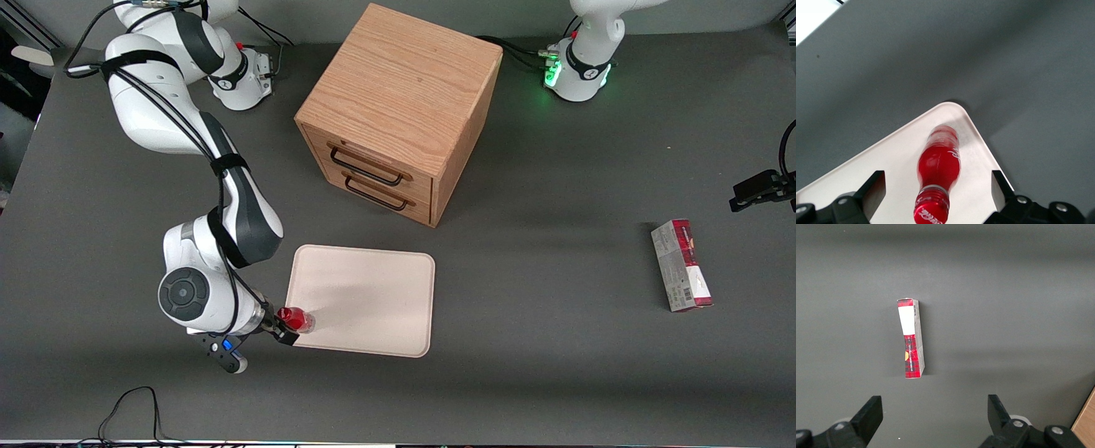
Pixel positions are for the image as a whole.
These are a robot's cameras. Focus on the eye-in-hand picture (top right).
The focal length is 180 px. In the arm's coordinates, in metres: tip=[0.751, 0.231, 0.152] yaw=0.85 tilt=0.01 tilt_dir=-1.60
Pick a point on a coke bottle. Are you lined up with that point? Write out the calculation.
Coke bottle: pixel (938, 171)
Spot straight below the gripper: (938, 159)
Offset right in the image ~ 0.000 m
Offset up in the image ~ -0.008 m
Image right, in the arm's axes = (cos(yaw), sin(yaw)) = (cos(0.85), sin(0.85)) = (0.660, 0.751)
Image up, in the arm's axes = (-sin(yaw), cos(yaw)) = (-0.751, 0.660)
Move = offset right * image right + offset up * image up = 0.000 * (0.660, 0.751) + (-0.008) * (-0.751, 0.660) = (0.006, -0.005) m
Target = tip + move = (0.751, 0.231) + (0.006, -0.005) = (0.757, 0.226) m
Length of the move = sqrt(0.006**2 + (-0.005)**2) = 0.008 m
Lined up (within 0.02 m)? 0.008 < 0.02, so yes
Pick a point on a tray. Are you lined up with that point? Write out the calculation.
Tray: pixel (899, 177)
Spot straight below the gripper: (938, 159)
Offset right in the image ~ -0.081 m
Offset up in the image ~ -0.085 m
Image right, in the arm's axes = (cos(yaw), sin(yaw)) = (cos(0.85), sin(0.85)) = (0.660, 0.751)
Image up, in the arm's axes = (-sin(yaw), cos(yaw)) = (-0.751, 0.660)
Move = offset right * image right + offset up * image up = -0.081 * (0.660, 0.751) + (-0.085) * (-0.751, 0.660) = (0.010, -0.117) m
Target = tip + move = (0.751, 0.231) + (0.010, -0.117) = (0.761, 0.114) m
Length of the move = sqrt(0.010**2 + (-0.117)**2) = 0.117 m
Lined up (within 0.02 m)? 0.117 >= 0.02, so no
